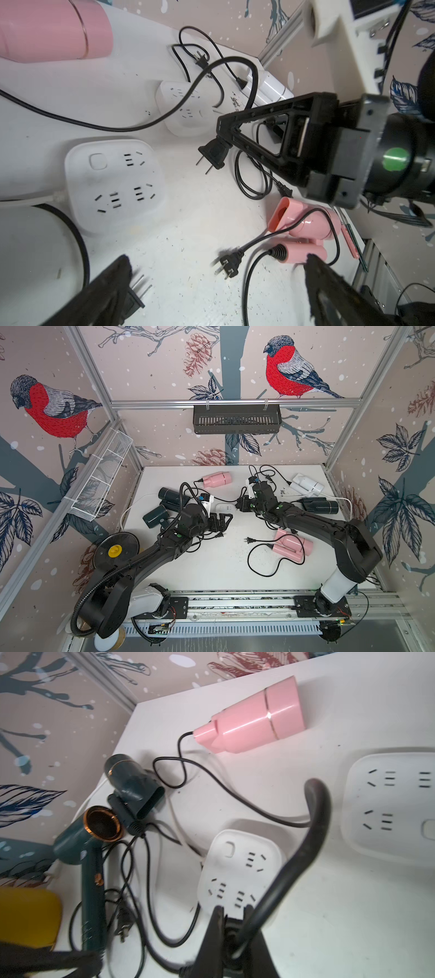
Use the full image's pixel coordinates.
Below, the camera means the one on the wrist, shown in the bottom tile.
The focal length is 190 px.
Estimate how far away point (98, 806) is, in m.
0.376
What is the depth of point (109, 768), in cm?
37.6
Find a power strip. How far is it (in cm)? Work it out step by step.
Pixel: (412, 807)
Edge pixels: (412, 864), (417, 752)
Span in the image = √((417 − 412)² + (864 − 752)²) = 112 px
Real span ≈ 10.0 cm
Depth = focal length × real span / span in the image = 190 × 10.0 / 112 = 17.0 cm
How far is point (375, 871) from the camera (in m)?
0.188
